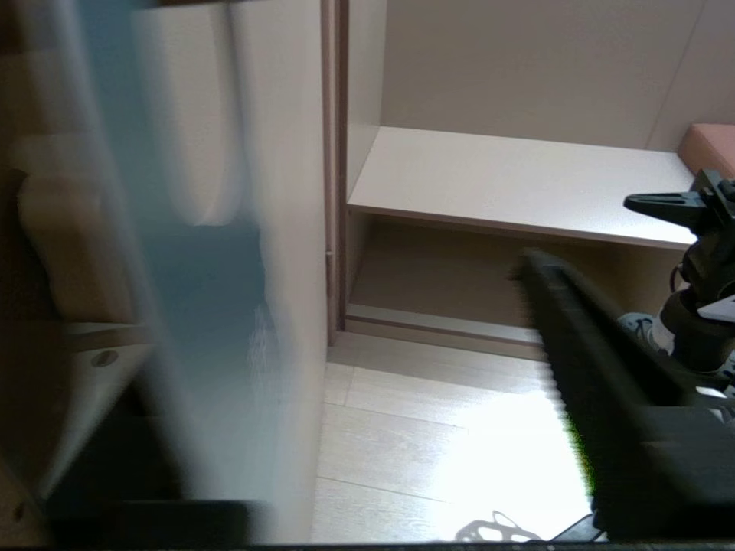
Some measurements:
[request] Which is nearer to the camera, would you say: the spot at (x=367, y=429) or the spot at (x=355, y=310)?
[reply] The spot at (x=367, y=429)
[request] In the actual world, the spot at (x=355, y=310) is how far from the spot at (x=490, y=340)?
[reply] About 0.37 m
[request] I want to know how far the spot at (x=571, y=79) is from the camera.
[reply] About 1.38 m
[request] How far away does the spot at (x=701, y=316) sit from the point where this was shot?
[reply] About 0.59 m
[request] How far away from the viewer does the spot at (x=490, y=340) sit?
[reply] About 1.36 m
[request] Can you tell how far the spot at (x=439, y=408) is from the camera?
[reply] About 1.23 m
